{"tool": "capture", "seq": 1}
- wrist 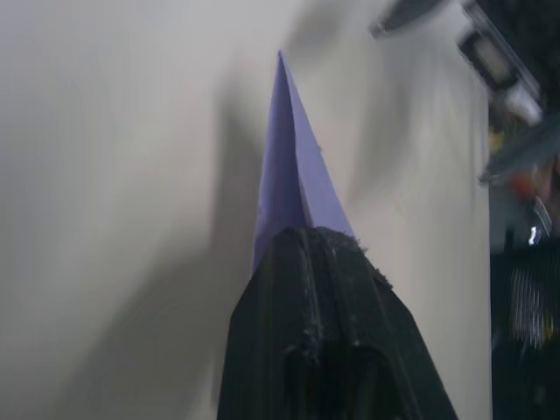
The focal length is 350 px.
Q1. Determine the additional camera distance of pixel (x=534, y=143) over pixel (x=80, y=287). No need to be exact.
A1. ~5cm

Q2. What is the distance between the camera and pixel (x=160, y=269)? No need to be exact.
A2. ~10cm

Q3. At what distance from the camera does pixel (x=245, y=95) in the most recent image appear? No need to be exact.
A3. ~15cm

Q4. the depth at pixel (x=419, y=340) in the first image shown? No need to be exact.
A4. ~6cm

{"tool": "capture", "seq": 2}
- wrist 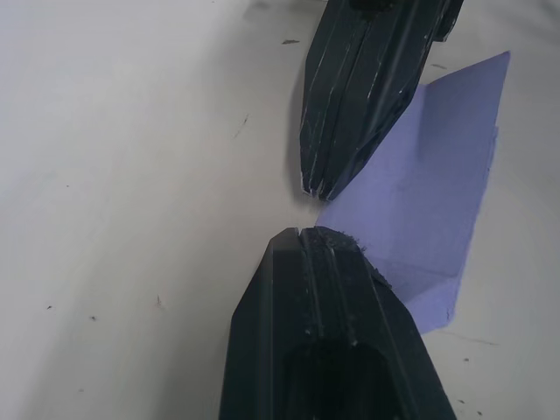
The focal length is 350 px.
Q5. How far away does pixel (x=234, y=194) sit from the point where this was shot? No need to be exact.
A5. ~11cm

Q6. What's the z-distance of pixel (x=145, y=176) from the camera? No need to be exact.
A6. ~11cm

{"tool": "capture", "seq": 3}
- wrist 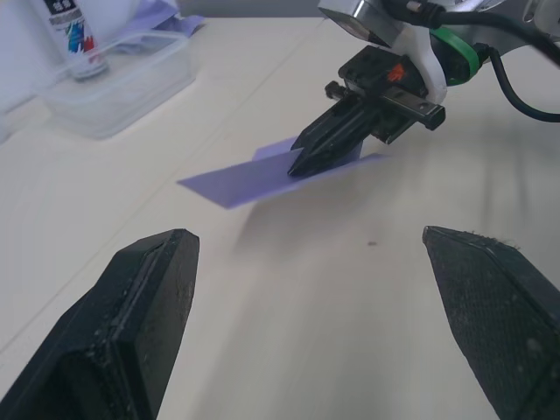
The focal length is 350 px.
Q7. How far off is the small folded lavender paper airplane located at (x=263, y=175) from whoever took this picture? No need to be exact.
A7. ~23cm

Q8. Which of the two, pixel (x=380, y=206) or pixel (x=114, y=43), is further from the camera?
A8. Pixel (x=114, y=43)

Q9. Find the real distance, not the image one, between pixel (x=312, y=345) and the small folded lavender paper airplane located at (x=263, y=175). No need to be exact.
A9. ~12cm

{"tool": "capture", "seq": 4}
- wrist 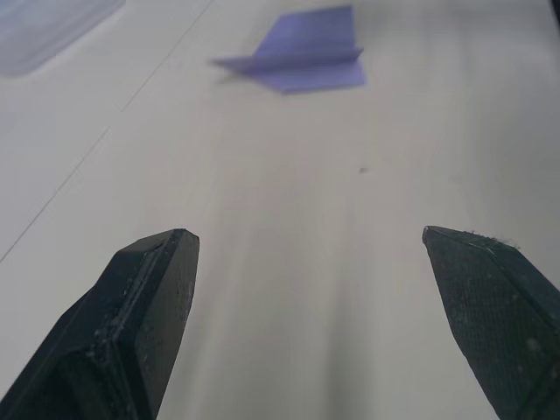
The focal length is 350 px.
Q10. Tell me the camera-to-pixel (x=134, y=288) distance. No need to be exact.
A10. ~6cm

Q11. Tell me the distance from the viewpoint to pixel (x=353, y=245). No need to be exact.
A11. ~22cm

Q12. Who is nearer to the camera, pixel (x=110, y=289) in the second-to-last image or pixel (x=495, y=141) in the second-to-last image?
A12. Pixel (x=110, y=289) in the second-to-last image

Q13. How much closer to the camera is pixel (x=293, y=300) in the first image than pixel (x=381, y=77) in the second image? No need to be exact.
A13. 3cm

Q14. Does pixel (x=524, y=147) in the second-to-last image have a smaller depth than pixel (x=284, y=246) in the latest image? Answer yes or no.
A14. No

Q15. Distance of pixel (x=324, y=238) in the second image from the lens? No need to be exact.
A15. ~8cm

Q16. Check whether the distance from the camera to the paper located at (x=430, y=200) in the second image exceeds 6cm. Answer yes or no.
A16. Yes

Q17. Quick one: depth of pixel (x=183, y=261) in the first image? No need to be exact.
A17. ~11cm

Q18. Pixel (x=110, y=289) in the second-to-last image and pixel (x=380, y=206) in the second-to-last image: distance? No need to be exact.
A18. ~27cm

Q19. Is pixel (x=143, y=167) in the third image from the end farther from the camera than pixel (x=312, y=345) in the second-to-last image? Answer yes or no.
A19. No

